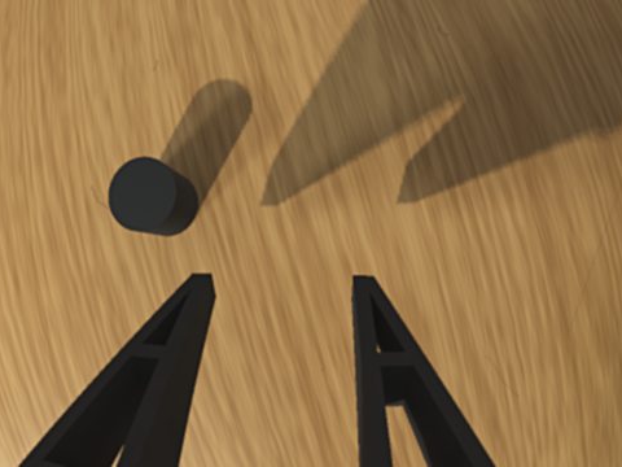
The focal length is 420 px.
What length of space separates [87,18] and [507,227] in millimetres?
164

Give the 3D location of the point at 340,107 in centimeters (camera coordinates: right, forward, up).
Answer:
(0.9, 12.5, 3.8)

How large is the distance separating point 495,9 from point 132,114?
0.428 feet

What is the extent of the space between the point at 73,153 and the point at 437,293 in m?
0.125

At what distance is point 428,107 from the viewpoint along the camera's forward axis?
0.408 ft

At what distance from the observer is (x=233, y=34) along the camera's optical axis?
12.7 centimetres

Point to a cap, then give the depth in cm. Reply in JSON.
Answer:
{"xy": [152, 197], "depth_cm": 10.2}

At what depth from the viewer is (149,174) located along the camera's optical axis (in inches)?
4.01

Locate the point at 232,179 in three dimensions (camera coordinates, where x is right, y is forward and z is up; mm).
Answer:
(-23, 123, 16)

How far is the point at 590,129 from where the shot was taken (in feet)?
0.406

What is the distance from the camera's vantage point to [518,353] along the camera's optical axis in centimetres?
11.9

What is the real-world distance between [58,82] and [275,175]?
8.8 cm

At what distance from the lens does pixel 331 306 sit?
12.1cm

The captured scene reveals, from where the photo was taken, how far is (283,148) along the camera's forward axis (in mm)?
124

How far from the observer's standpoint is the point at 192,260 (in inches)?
4.81
